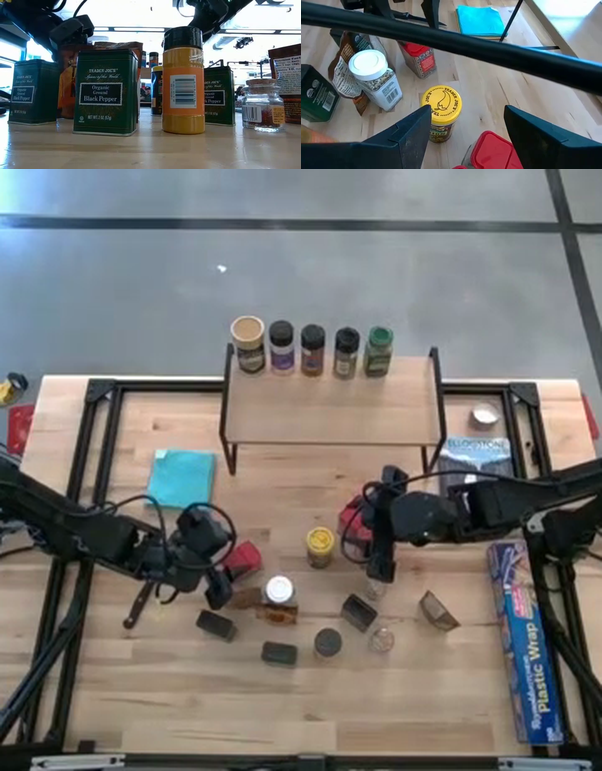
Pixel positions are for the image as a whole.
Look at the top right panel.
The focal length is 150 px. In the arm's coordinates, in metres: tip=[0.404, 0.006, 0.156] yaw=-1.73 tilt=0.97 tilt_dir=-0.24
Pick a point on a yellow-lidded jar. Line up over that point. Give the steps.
Yellow-lidded jar: pixel (441, 105)
Spot straight below the gripper: (449, 154)
Error right in the image: about -0.019 m
Error up in the image: about 0.032 m
Image right, in the arm's axes = (cos(yaw), sin(yaw)) = (cos(-1.73), sin(-1.73)) = (-0.159, -0.987)
Image up, in the arm's axes = (-sin(yaw), cos(yaw)) = (0.987, -0.159)
Move = error right * image right + error up * image up = -0.019 * (-0.159, -0.987) + 0.032 * (0.987, -0.159) = (0.035, 0.014) m
Target = tip + move = (0.404, 0.006) + (0.035, 0.014) = (0.439, 0.020) m
Length of the move = sqrt(0.035^2 + 0.014^2) = 0.038 m
Lined up to begin with (within 0.02 m)? 0.038 >= 0.02, so no
